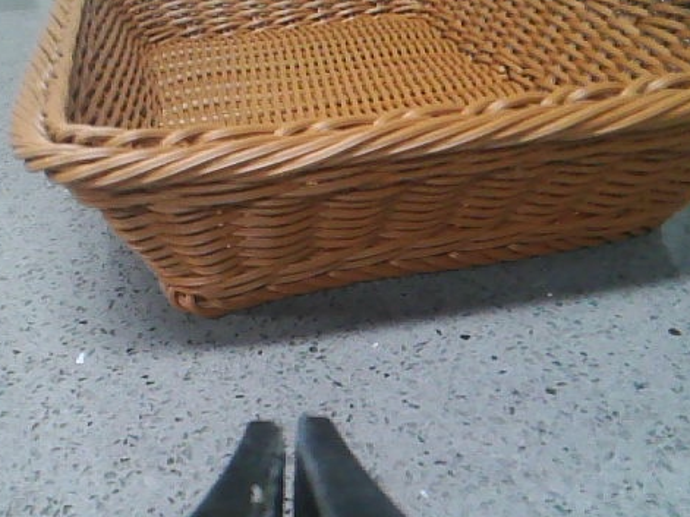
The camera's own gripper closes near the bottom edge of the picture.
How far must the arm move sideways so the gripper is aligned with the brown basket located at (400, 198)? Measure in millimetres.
It's 32 millimetres to the right.
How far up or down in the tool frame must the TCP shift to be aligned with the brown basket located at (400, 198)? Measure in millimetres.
Move the gripper 30 millimetres up.
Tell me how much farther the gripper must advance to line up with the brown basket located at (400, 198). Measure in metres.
Roughly 0.090 metres ahead of the tips.
